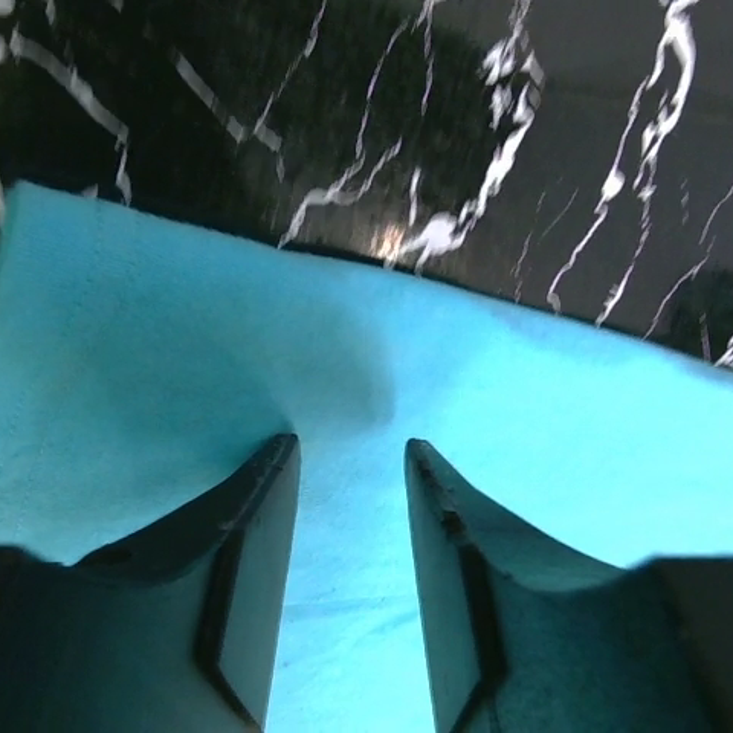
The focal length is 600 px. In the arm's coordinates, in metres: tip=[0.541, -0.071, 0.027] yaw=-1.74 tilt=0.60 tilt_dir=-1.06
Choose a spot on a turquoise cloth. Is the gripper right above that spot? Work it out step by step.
Turquoise cloth: at (141, 347)
Spot straight below the gripper: (334, 434)
Error right in the picture ≈ -0.043 m
Error up in the picture ≈ 0.034 m
Picture right, in the arm's axes = (cos(yaw), sin(yaw)) = (cos(-1.74), sin(-1.74)) = (-0.168, -0.986)
Picture up, in the arm's axes = (-sin(yaw), cos(yaw)) = (0.986, -0.168)
Move = error right · picture right + error up · picture up = -0.043 · (-0.168, -0.986) + 0.034 · (0.986, -0.168) = (0.041, 0.037) m
New position = tip + move = (0.541, -0.071) + (0.041, 0.037) = (0.582, -0.034) m
Distance to move = √(0.041² + 0.037²) = 0.055 m
Lined up (within 0.02 m)? 0.055 ≥ 0.02, so no
